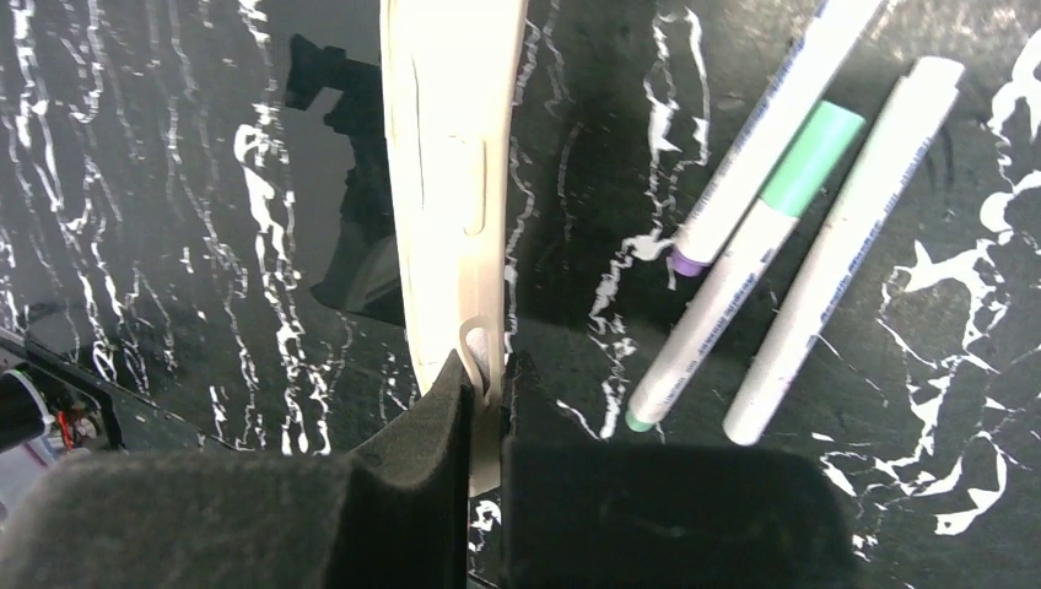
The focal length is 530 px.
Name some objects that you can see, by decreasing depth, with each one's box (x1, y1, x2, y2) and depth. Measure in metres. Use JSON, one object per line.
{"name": "white marker pen", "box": [626, 102, 864, 431], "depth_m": 0.141}
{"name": "white marker pen", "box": [671, 0, 884, 276], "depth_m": 0.134}
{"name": "white marker pen", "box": [723, 56, 964, 445], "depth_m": 0.131}

